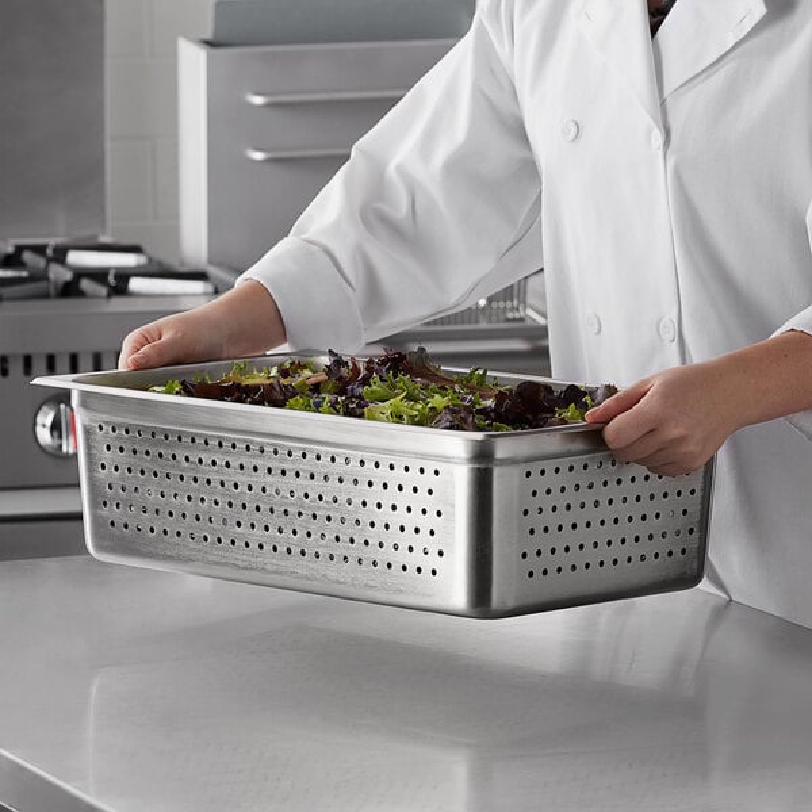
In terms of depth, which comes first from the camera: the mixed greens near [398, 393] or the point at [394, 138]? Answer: The mixed greens near [398, 393], it seems.
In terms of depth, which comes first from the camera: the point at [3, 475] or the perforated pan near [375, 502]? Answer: The perforated pan near [375, 502], it seems.
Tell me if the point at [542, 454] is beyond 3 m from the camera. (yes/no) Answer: No.
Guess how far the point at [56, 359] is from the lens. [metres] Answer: That's 3.372 m.
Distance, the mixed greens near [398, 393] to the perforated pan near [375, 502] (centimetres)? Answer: approx 14.2 cm
